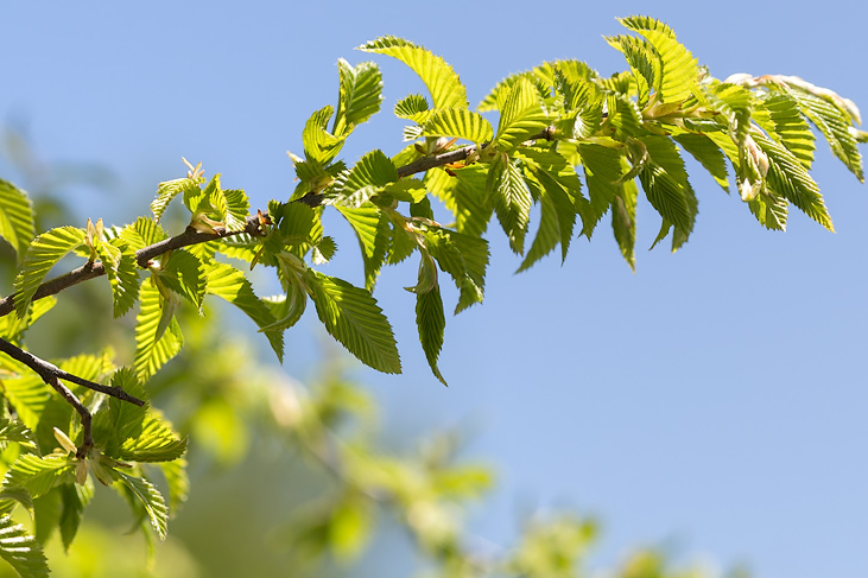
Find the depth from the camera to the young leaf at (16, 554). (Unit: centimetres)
~34.7 centimetres
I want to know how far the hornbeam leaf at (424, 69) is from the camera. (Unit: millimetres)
~377 millimetres
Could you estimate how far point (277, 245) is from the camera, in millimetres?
~362 millimetres
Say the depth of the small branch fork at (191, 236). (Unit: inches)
~14.6 inches
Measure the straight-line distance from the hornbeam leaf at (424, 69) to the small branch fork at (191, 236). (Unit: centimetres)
~8.1 centimetres
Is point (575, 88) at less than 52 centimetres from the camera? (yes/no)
Yes
